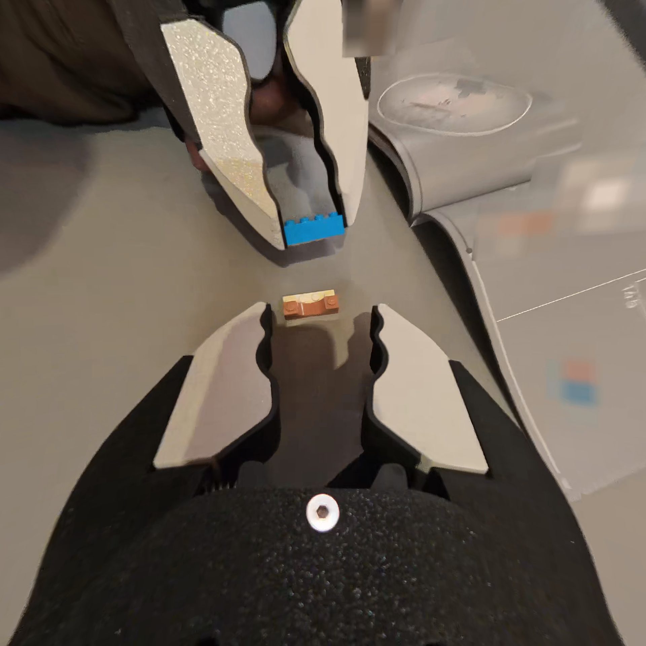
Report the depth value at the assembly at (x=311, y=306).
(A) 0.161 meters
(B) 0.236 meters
(A) 0.161 meters

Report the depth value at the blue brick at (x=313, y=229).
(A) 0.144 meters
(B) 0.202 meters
(A) 0.144 meters

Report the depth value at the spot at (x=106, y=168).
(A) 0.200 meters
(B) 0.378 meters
(A) 0.200 meters

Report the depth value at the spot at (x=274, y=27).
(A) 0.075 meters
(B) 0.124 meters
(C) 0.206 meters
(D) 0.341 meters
(B) 0.124 meters

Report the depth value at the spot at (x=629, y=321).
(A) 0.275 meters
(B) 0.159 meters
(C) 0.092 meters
(B) 0.159 meters

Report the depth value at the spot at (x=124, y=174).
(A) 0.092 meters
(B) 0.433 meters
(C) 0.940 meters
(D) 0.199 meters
(D) 0.199 meters

